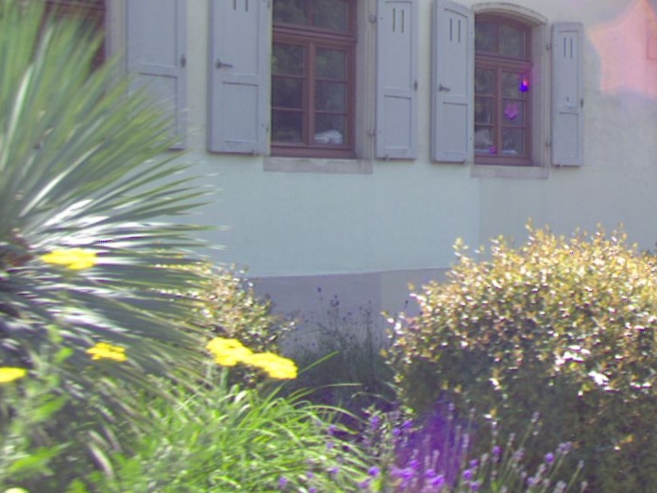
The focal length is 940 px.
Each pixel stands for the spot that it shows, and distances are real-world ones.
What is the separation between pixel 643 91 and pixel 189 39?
5.36 meters

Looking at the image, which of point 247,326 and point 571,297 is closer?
point 247,326

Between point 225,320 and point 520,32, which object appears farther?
point 520,32

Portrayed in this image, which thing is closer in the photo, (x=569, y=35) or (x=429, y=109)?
(x=429, y=109)

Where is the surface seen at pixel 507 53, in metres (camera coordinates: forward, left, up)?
(9.23, -1.81, 1.87)

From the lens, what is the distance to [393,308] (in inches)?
332

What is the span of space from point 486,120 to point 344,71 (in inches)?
63.7

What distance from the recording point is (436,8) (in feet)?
27.9

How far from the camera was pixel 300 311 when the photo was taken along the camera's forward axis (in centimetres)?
798

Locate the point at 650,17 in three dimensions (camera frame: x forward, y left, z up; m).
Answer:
(10.06, -3.63, 2.48)

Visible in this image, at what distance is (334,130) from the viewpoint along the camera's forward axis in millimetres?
8349

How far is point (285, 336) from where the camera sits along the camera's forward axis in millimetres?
7903

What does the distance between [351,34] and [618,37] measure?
339 centimetres

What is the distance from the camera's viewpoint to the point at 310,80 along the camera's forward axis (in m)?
8.12

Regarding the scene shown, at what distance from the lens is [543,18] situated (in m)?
9.30

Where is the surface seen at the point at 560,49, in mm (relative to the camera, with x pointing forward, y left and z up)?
(9334, -2384, 1948)

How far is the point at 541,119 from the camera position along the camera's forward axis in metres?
9.43

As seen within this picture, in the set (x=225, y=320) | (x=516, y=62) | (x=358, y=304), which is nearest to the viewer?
(x=225, y=320)

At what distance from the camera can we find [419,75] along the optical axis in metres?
8.52

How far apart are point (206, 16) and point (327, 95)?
179 cm

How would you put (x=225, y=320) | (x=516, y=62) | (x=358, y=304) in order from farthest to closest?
(x=516, y=62)
(x=358, y=304)
(x=225, y=320)

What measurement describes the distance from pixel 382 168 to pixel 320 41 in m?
1.21

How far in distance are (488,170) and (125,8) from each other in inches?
146
